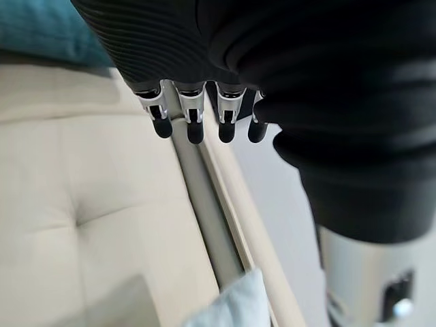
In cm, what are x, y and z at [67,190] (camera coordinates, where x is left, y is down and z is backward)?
(28.8, 2.7, -39.7)

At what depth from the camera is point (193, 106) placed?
0.17 metres

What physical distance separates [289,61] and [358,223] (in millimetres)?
50

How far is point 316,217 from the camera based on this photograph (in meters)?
0.07

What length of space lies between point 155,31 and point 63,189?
427mm

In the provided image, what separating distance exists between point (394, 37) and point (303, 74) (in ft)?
0.06

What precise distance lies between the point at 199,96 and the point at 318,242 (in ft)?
0.42

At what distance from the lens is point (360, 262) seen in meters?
0.07

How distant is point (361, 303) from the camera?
7.6cm

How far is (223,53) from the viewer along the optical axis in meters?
0.07

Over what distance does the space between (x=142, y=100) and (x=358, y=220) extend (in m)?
0.14

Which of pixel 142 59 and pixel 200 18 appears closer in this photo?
pixel 200 18

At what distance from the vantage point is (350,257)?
7.1 cm

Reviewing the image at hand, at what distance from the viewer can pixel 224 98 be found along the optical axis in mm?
154

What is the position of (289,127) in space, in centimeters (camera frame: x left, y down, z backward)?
(-2.0, -1.5, -6.6)

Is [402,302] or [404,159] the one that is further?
[402,302]

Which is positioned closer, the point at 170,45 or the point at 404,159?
the point at 404,159

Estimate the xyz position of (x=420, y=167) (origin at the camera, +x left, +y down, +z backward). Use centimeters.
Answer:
(-4.8, -0.2, -5.1)

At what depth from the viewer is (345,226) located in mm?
67

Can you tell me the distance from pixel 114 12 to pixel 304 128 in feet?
0.24

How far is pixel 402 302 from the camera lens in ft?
0.24
